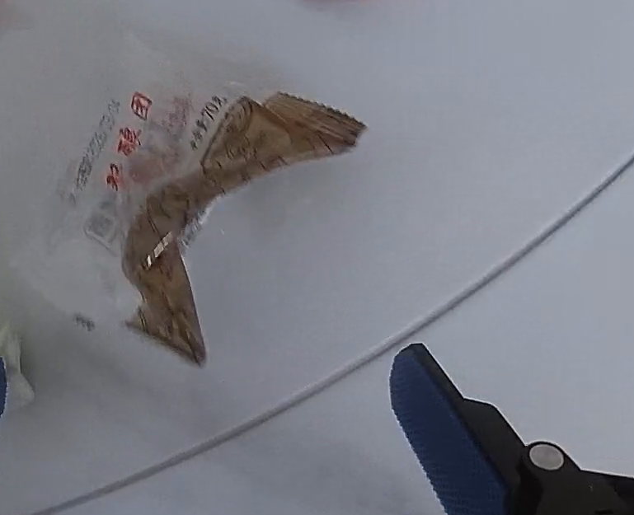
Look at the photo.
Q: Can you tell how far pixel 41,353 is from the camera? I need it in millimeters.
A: 175
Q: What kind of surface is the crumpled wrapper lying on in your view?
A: It is lying on a plain, smooth white or pale grey surface.
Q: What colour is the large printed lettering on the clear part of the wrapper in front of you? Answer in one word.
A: Red
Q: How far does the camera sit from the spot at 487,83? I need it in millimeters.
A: 181
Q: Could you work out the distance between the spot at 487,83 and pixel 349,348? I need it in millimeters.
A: 110
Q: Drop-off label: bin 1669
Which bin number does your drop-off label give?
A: The label gives bin number 1669.
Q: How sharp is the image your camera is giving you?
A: The image is somewhat soft and blurry, so the small print is hard to read.
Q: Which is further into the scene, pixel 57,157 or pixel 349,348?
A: pixel 57,157
